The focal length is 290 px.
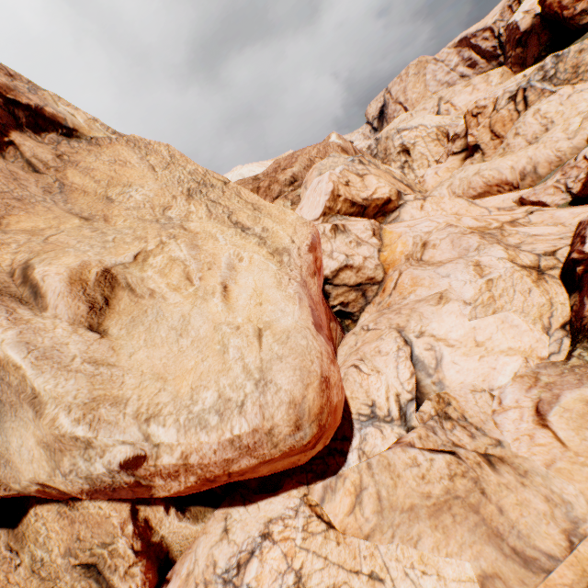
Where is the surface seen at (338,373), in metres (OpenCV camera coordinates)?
(0.91, 1.62, 6.01)

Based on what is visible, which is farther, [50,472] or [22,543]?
[22,543]

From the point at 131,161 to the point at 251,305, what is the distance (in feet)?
29.7

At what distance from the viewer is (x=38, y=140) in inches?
441

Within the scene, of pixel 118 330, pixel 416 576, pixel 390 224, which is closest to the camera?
pixel 118 330

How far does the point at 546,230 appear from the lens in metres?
11.1

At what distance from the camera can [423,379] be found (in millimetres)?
9406

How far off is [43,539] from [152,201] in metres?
9.02

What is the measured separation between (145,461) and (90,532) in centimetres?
475

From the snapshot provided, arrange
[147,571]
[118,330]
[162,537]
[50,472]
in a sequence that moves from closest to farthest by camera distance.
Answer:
[50,472] → [118,330] → [147,571] → [162,537]

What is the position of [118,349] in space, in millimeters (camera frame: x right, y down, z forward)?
(-3058, 971, 5137)

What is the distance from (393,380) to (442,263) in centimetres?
523

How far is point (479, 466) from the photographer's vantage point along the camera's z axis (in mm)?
6906

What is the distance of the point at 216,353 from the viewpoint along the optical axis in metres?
5.16

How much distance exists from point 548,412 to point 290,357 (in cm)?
699

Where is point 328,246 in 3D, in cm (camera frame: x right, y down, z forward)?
(169, -232, 1439)

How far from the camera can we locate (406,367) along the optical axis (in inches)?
364

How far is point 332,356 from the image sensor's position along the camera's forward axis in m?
6.09

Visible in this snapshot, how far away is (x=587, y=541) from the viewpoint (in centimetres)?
589

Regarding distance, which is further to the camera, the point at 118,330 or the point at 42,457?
the point at 118,330

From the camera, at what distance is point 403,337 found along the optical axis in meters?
9.84

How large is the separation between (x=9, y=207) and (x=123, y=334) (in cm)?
549

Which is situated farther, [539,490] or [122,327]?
[539,490]
